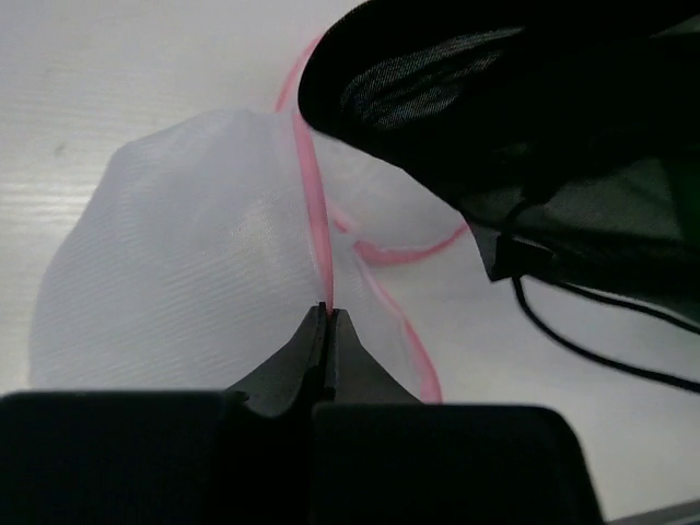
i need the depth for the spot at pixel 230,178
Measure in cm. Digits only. 25.6
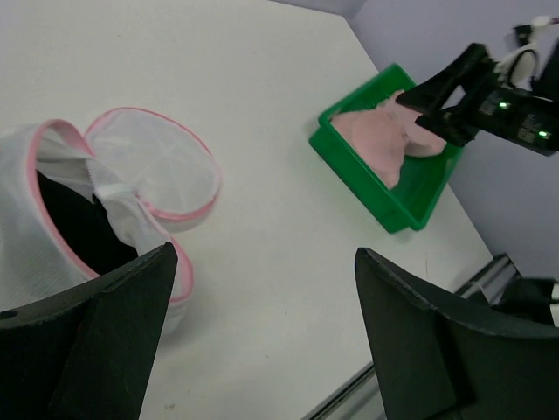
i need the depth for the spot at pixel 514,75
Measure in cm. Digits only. 43.7
